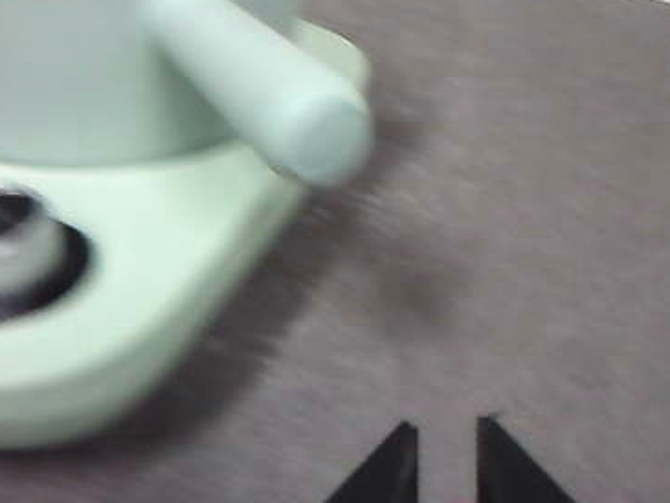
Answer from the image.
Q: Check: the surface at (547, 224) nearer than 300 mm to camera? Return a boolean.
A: false
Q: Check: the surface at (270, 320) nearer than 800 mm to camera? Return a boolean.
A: true
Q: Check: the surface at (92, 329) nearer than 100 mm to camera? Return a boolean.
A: false
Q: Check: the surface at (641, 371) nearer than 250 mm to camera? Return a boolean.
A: false
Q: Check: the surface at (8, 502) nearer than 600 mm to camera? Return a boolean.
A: true
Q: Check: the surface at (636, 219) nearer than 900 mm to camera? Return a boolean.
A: true
